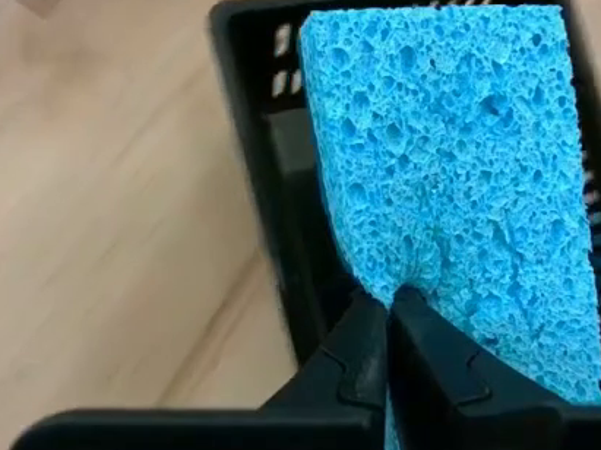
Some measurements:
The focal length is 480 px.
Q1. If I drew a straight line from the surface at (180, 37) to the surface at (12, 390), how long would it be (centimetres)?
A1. Roughly 12.9 cm.

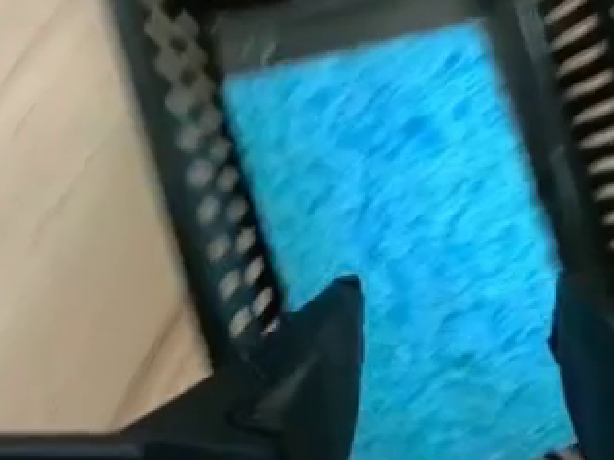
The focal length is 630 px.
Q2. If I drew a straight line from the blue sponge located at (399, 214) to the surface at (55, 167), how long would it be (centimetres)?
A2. Roughly 7.7 cm.

